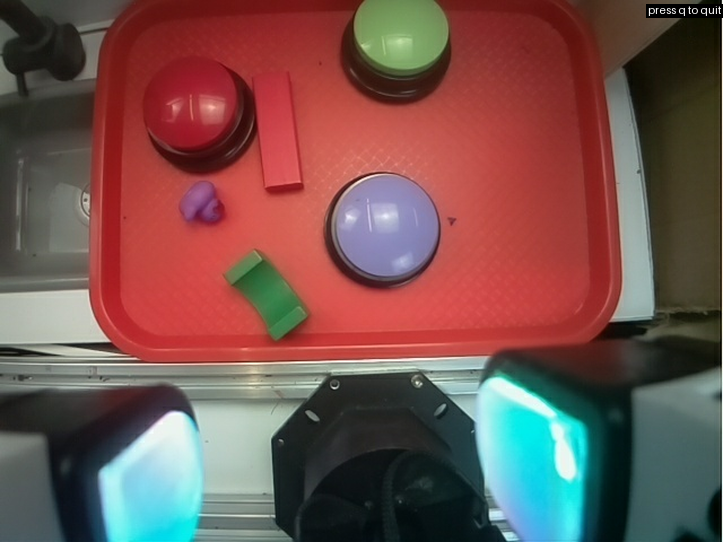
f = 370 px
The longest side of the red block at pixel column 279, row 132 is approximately 9.3 cm.
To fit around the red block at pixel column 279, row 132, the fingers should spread 3.0 cm.
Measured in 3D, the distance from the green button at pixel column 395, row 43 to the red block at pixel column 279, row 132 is 10.8 cm.
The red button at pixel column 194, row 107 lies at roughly 26.0 cm from the camera.
